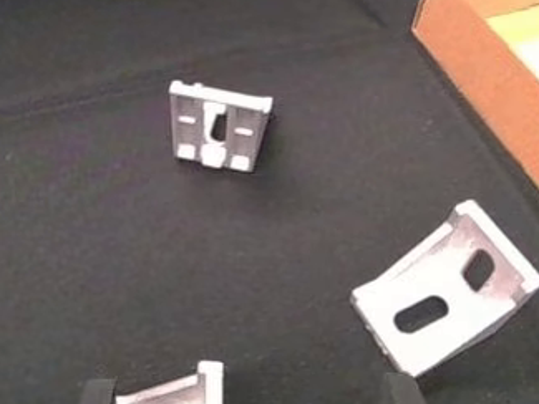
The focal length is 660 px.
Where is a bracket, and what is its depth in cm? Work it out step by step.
Pixel: (435, 285)
Edge pixels: (380, 347), (509, 241)
Size in the image = sqrt((509 - 380)^2 + (347 - 241)^2) = 167 px
Physical size: about 5.5 cm
Distance from the camera = focal length * physical size / size in the image = 660 * 5.5 / 167 = 21.7 cm
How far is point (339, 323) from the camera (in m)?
0.232
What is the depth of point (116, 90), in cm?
29.6
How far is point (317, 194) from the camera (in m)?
0.265
